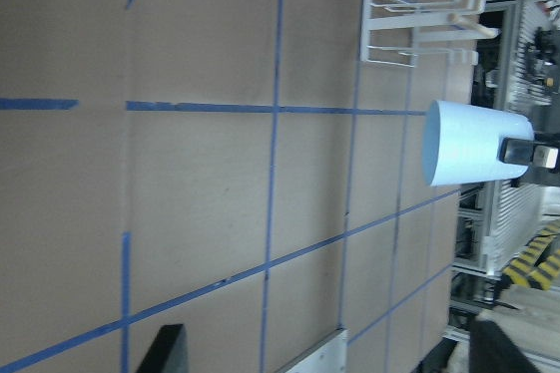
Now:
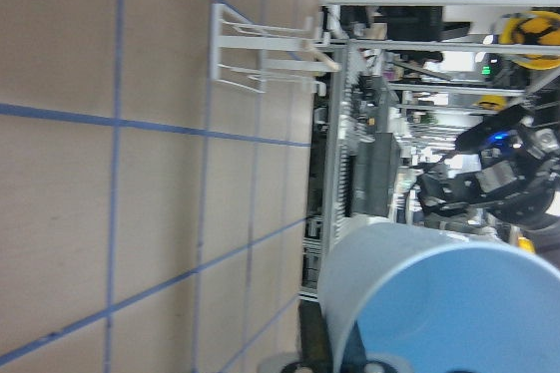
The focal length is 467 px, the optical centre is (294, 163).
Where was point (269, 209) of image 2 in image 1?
[423, 180]
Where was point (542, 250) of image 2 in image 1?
out of view
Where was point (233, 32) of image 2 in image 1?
[384, 13]
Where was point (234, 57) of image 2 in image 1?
[384, 37]
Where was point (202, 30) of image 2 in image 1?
[351, 14]
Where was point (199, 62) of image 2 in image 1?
[349, 44]
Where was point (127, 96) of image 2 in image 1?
[285, 81]
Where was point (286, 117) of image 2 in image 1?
[442, 88]
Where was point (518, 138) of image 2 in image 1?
moved
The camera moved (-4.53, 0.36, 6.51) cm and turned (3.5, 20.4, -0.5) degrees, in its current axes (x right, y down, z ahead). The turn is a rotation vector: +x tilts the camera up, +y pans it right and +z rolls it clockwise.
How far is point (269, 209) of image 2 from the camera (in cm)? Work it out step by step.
Match in image 1: (423, 180)
Lens distortion: small
Corrected for the turn = (423, 180) rotated by (-3.5, -20.4, 0.5) degrees = (253, 208)
Parallax in x = 253 - 269 = -16 px
Pixels from centre = 253 - 294 = -41 px
Depth = (focal length * move right - pixels from centre * move ahead) / parallax = (467 * (-4.53) - (-41) * 6.51) / (-16) = (-2115.51 - (-266.91)) / (-16) = -1848.6 / (-16) = 115.5 cm
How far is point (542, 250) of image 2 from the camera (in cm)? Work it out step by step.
Match in image 1: out of view, so can't triangulate
Estimated depth: about 52.6 cm
